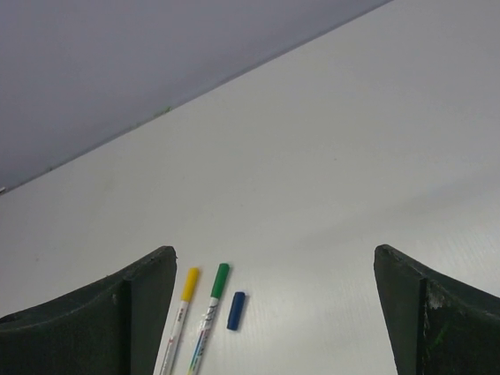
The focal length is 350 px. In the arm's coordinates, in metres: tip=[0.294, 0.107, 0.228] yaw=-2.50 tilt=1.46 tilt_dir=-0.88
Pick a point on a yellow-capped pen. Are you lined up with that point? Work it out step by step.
Yellow-capped pen: pixel (176, 331)
Spot straight below the gripper: (376, 346)
Offset right in the image ≈ -0.221 m
Offset up in the image ≈ 0.033 m
Image right, in the arm's axes = (cos(yaw), sin(yaw)) = (cos(-2.50), sin(-2.50)) = (-0.801, -0.598)
Image up, in the arm's axes = (-sin(yaw), cos(yaw)) = (0.598, -0.801)
Move = offset right × image right + offset up × image up = -0.221 × (-0.801, -0.598) + 0.033 × (0.598, -0.801) = (0.197, 0.106) m
New position = tip + move = (0.294, 0.107) + (0.197, 0.106) = (0.491, 0.213) m
Distance to move = √(0.197² + 0.106²) = 0.224 m
Lined up (within 0.02 m)? 0.224 ≥ 0.02, so no
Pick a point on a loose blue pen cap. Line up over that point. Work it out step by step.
Loose blue pen cap: pixel (237, 311)
Spot straight below the gripper: (376, 346)
Offset right in the image ≈ -0.142 m
Offset up in the image ≈ 0.047 m
Image right, in the arm's axes = (cos(yaw), sin(yaw)) = (cos(-2.50), sin(-2.50)) = (-0.801, -0.598)
Image up, in the arm's axes = (-sin(yaw), cos(yaw)) = (0.598, -0.801)
Move = offset right × image right + offset up × image up = -0.142 × (-0.801, -0.598) + 0.047 × (0.598, -0.801) = (0.142, 0.047) m
New position = tip + move = (0.294, 0.107) + (0.142, 0.047) = (0.436, 0.154) m
Distance to move = √(0.142² + 0.047²) = 0.150 m
Already lined up (within 0.02 m)? 0.150 ≥ 0.02, so no
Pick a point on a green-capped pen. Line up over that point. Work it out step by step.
Green-capped pen: pixel (205, 327)
Spot straight below the gripper: (376, 346)
Offset right in the image ≈ -0.182 m
Offset up in the image ≈ 0.034 m
Image right, in the arm's axes = (cos(yaw), sin(yaw)) = (cos(-2.50), sin(-2.50)) = (-0.801, -0.598)
Image up, in the arm's axes = (-sin(yaw), cos(yaw)) = (0.598, -0.801)
Move = offset right × image right + offset up × image up = -0.182 × (-0.801, -0.598) + 0.034 × (0.598, -0.801) = (0.166, 0.082) m
New position = tip + move = (0.294, 0.107) + (0.166, 0.082) = (0.460, 0.189) m
Distance to move = √(0.166² + 0.082²) = 0.185 m
Already lined up (within 0.02 m)? 0.185 ≥ 0.02, so no
